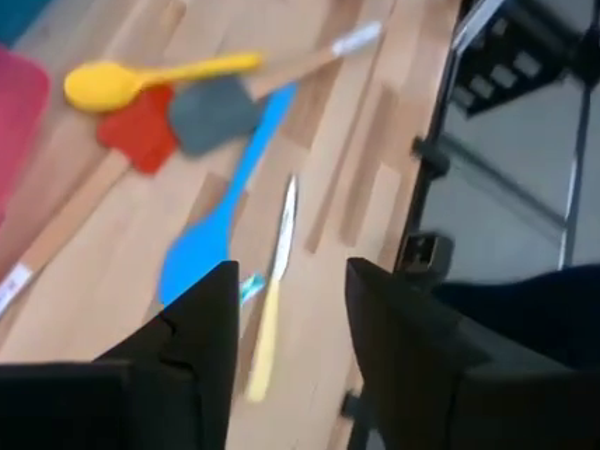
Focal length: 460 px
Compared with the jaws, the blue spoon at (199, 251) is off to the left.
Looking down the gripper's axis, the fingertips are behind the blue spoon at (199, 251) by 0.27 m.
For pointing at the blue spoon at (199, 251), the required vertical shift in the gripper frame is down.
